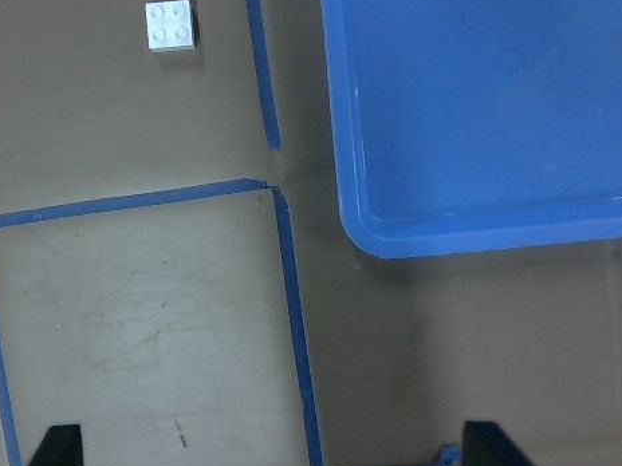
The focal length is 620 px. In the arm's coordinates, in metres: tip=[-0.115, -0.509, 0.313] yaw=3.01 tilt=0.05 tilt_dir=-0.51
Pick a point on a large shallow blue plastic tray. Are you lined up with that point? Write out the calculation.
Large shallow blue plastic tray: at (487, 7)
Going straight down, the gripper lands at: (264, 246)
Error right in the picture ≈ 0.162 m
Error up in the picture ≈ 0.176 m
Picture right, in the arm's axes = (cos(yaw), sin(yaw)) = (cos(3.01), sin(3.01)) = (-0.991, 0.131)
Picture up, in the arm's axes = (-sin(yaw), cos(yaw)) = (-0.131, -0.991)
Move = error right × picture right + error up × picture up = 0.162 × (-0.991, 0.131) + 0.176 × (-0.131, -0.991) = (-0.184, -0.153) m
Goal = tip + move = (-0.115, -0.509) + (-0.184, -0.153) = (-0.299, -0.662) m
Distance to move = √((-0.184)² + (-0.153)²) = 0.239 m
Lined up (within 0.02 m)? 0.239 ≥ 0.02, so no
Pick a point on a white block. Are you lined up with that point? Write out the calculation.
White block: at (168, 20)
Going straight down, the gripper lands at: (264, 246)
Error right in the picture ≈ -0.070 m
Error up in the picture ≈ 0.169 m
Picture right, in the arm's axes = (cos(yaw), sin(yaw)) = (cos(3.01), sin(3.01)) = (-0.991, 0.131)
Picture up, in the arm's axes = (-sin(yaw), cos(yaw)) = (-0.131, -0.991)
Move = error right × picture right + error up × picture up = -0.070 × (-0.991, 0.131) + 0.169 × (-0.131, -0.991) = (0.047, -0.177) m
Goal = tip + move = (-0.115, -0.509) + (0.047, -0.177) = (-0.068, -0.686) m
Distance to move = √(0.047² + (-0.177)²) = 0.183 m
Lined up (within 0.02 m)? 0.183 ≥ 0.02, so no
